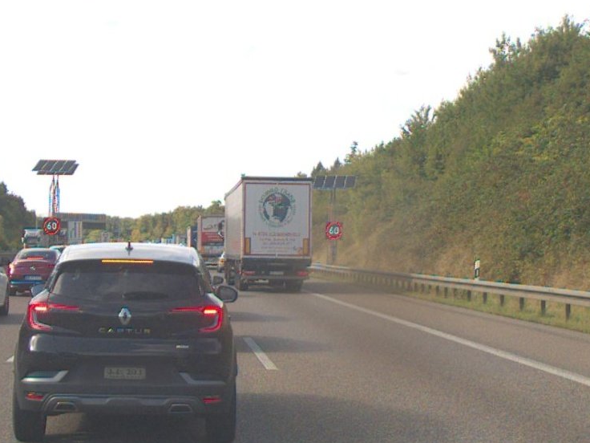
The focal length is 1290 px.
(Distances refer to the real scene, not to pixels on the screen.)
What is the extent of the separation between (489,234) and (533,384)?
131ft

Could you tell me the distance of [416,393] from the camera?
14180 millimetres

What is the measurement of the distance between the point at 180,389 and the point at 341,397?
4245 mm

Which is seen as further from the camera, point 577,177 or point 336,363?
point 577,177

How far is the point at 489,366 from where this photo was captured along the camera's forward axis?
17729 millimetres

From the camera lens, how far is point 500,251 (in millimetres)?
49807

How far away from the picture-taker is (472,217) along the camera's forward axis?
2363 inches

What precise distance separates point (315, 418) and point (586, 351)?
9634mm

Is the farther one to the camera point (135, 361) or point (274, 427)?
point (274, 427)

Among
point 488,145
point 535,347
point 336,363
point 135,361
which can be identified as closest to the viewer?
point 135,361

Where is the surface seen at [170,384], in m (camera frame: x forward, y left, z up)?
(9.67, 0.94, -1.17)

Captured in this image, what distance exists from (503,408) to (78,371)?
4996 mm

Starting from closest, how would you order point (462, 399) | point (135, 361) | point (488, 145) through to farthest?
point (135, 361), point (462, 399), point (488, 145)

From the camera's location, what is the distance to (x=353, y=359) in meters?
18.4

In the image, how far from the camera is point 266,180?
4638cm

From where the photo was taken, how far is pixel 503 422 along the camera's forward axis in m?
11.9

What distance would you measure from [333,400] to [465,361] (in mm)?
5311

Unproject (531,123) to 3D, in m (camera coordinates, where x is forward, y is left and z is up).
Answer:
(68.53, -12.28, 4.85)

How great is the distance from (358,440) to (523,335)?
14.5 m

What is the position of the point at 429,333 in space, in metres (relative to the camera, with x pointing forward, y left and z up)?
(24.64, -2.54, -2.02)

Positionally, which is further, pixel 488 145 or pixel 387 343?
pixel 488 145

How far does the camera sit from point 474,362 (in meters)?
18.3

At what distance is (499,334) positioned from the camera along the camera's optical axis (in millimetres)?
24514
